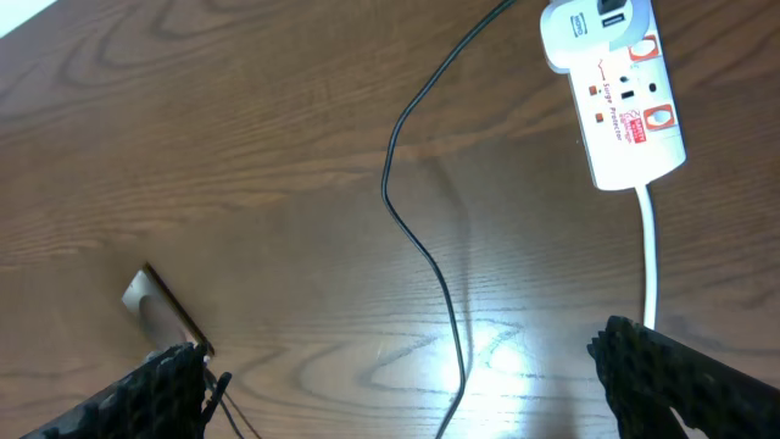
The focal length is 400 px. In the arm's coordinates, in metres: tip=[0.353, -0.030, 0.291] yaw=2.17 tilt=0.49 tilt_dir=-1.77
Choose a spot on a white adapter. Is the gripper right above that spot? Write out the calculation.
White adapter: pixel (600, 32)
Spot straight below the gripper: (499, 229)
Gap right in the picture ≈ 0.071 m
Gap up in the picture ≈ 0.150 m
Picture right, in the arm's axes = (cos(yaw), sin(yaw)) = (cos(2.17), sin(2.17)) = (-0.564, 0.826)
Picture up, in the arm's axes = (-sin(yaw), cos(yaw)) = (-0.826, -0.564)
Move = gap right × picture right + gap up × picture up = 0.071 × (-0.564, 0.826) + 0.150 × (-0.826, -0.564) = (-0.164, -0.026) m
New position = tip + move = (0.353, -0.030) + (-0.164, -0.026) = (0.189, -0.056) m
Length of the move = √((-0.164)² + (-0.026)²) = 0.166 m
Lined up (within 0.02 m)? 0.166 ≥ 0.02, so no
